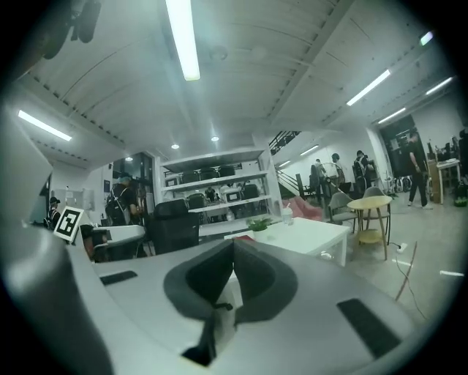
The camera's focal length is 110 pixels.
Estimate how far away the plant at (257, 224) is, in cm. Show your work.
Actual size ≈ 15.1 cm
Edges: (248, 226), (270, 223)
Apparent size = √((270 − 248)² + (226 − 223)²) = 22 px
Distance from the camera = focal length × actual size / apparent size = 110 × 15.1 / 22 = 75.5 cm
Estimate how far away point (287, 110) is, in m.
2.22
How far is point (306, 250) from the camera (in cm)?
46.3
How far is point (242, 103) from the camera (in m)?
1.93
